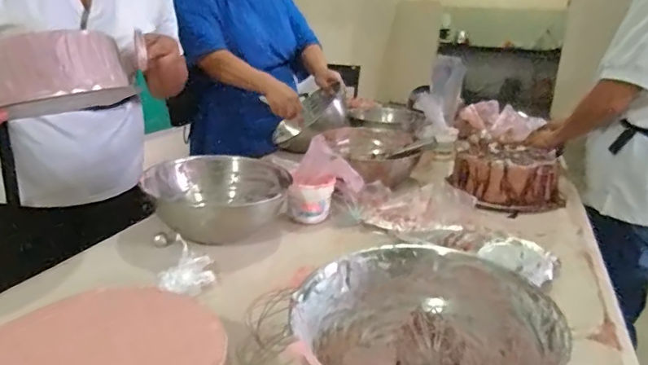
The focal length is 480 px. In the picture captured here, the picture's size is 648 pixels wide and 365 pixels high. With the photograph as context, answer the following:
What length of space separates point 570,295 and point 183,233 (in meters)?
0.55

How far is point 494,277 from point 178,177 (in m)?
0.58

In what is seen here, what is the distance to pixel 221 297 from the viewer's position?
24.81 inches

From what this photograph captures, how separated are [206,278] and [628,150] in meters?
0.88

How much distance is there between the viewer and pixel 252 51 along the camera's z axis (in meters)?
1.38

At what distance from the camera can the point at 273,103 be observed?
3.947 feet

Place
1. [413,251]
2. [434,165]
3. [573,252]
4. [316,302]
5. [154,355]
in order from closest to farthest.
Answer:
[154,355], [316,302], [413,251], [573,252], [434,165]

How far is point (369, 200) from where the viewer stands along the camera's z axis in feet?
2.95

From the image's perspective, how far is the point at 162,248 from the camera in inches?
28.71

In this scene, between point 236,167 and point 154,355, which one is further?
point 236,167

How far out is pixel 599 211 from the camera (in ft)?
3.42

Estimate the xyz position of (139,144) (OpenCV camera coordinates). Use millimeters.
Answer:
(-399, -82, 1030)

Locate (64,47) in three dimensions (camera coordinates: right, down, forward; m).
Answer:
(-0.313, -0.162, 0.573)

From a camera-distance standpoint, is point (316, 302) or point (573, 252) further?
point (573, 252)

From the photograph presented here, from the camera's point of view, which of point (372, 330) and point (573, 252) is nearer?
point (372, 330)

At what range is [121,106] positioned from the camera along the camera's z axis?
952 millimetres

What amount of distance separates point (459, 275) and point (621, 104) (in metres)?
0.69

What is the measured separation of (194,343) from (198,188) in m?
0.50

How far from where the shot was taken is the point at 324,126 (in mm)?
1187

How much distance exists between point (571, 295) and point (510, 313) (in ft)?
0.68

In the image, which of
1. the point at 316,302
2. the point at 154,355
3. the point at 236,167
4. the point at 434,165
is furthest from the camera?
the point at 434,165

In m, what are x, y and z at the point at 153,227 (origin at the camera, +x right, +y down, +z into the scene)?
(-0.274, 0.073, 0.764)

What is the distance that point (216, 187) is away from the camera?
2.865 feet
